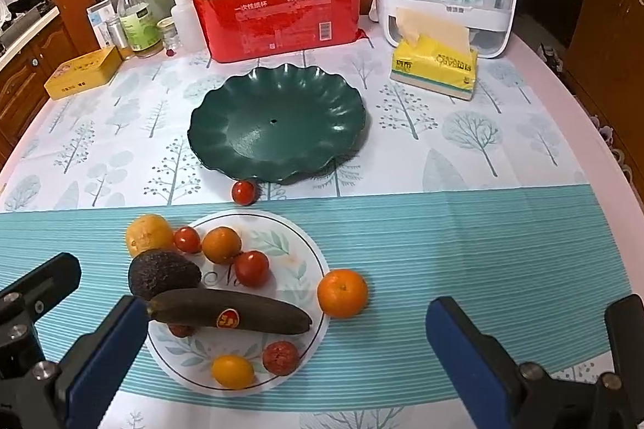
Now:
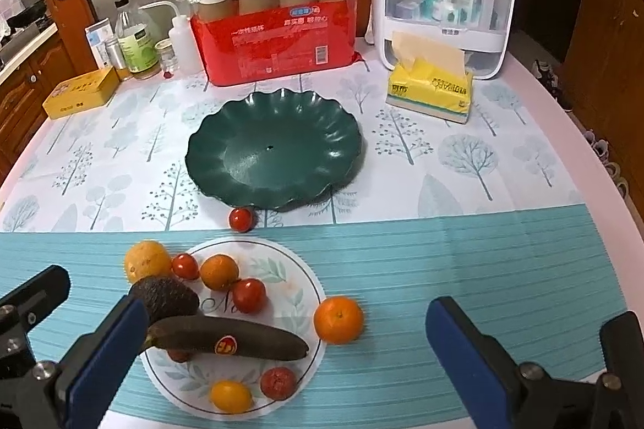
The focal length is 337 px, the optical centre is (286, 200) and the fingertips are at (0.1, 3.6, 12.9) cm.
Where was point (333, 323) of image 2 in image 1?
[337, 296]
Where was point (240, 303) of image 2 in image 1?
[243, 277]
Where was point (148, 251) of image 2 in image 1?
[150, 224]
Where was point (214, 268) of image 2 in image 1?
[217, 240]
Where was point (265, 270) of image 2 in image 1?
[268, 243]
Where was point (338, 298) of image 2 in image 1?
[341, 271]
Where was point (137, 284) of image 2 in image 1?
[138, 257]
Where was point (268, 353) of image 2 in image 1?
[270, 326]
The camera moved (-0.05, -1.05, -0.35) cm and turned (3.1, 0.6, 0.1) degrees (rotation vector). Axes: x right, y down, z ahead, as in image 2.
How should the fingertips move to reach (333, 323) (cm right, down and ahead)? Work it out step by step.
Same point in image 1: (337, 296)
Lens distortion: small
With the camera's turn undone = (337, 296) rotated by (-3.1, -0.6, -0.1) degrees = (334, 316)
Parallax in y = 316 - 323 = -7 px, too small to triangulate
Depth by eye ≈ 28.0 cm
Right of the camera ≈ 4.1 cm
Down from the camera ≈ 10.8 cm
Offset = (right, down, depth) - fingertips = (4.1, 10.8, 28.0) - (0.1, 3.6, 12.9) = (4.0, 7.2, 15.1) cm
Would closing now pinch that exact spot? no
